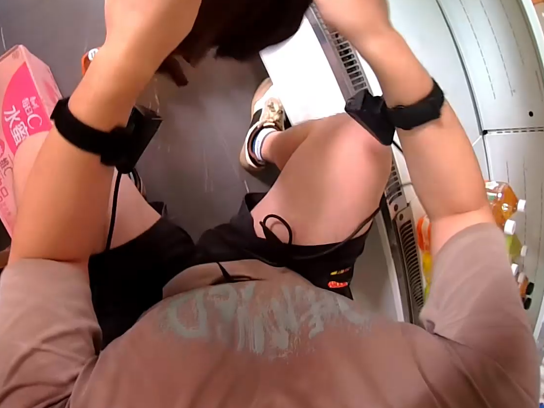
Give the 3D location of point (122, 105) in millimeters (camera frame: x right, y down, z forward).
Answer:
(-116, -76, 205)

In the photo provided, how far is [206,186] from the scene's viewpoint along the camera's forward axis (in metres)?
0.863

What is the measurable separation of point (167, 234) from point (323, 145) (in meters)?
0.287

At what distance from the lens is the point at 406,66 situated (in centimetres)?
24.1

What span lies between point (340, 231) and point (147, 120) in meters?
0.306

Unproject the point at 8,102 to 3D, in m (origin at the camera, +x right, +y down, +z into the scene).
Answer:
(-0.581, -0.211, 0.448)

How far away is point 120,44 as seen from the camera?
7.12 inches

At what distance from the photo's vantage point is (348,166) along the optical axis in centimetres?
40.2

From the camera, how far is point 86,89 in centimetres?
19.1

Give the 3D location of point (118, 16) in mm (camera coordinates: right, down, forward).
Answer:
(-115, -143, 176)

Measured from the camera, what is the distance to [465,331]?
0.213 meters

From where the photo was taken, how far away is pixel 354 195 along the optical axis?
417 mm

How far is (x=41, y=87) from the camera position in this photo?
0.488 m

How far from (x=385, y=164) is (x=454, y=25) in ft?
2.028

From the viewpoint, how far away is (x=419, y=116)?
0.874 feet

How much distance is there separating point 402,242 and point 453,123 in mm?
432
